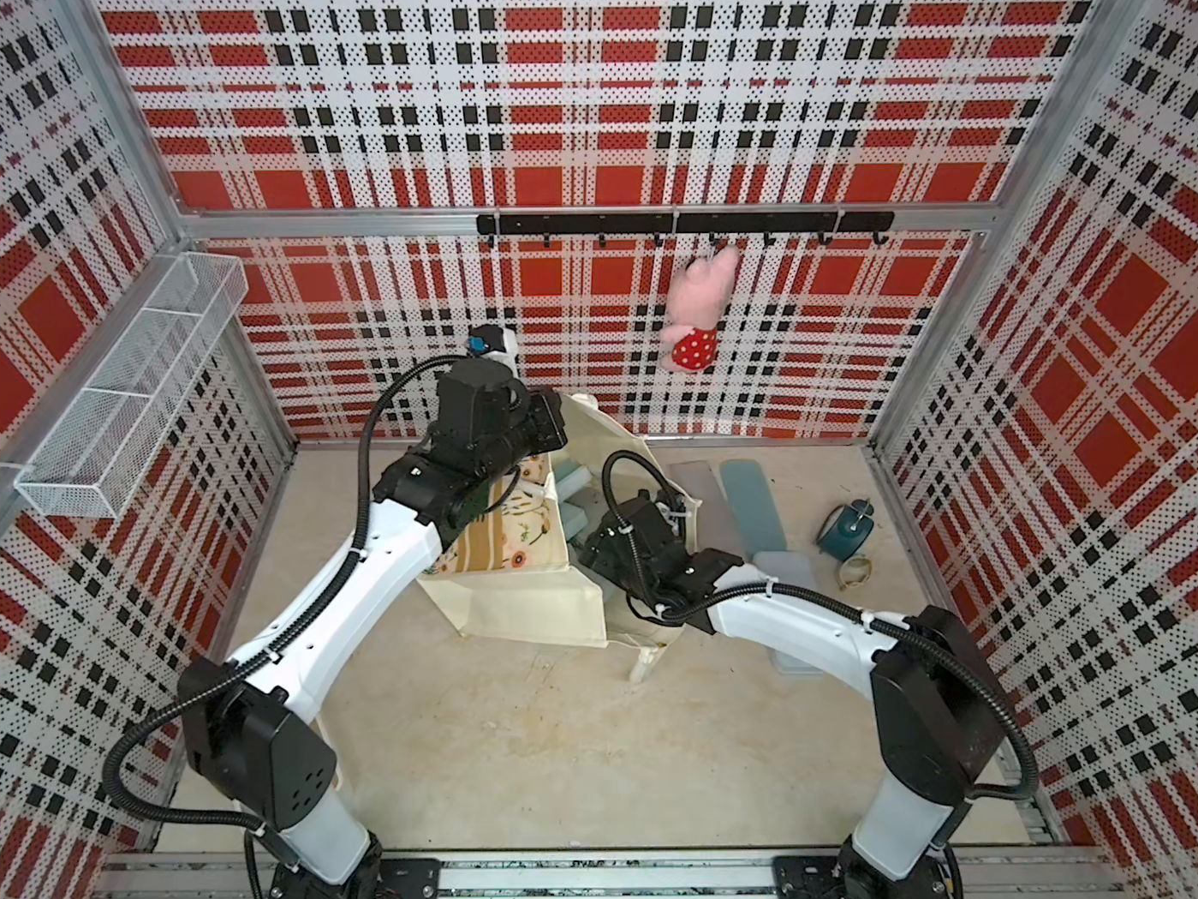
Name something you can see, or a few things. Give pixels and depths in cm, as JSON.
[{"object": "teal alarm clock", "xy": [849, 529], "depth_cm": 99.5}, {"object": "pink plush pig toy", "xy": [700, 292], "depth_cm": 93.6}, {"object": "white wire mesh shelf", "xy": [93, 466], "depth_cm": 69.5}]
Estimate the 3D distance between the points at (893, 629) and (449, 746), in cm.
60.5
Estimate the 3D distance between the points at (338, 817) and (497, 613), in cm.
36.5
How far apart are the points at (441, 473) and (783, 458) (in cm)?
81.4
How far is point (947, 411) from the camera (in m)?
1.08
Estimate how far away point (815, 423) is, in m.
1.25
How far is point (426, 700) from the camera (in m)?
0.92
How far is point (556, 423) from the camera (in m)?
0.66
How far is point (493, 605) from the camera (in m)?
0.90
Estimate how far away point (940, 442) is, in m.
1.09
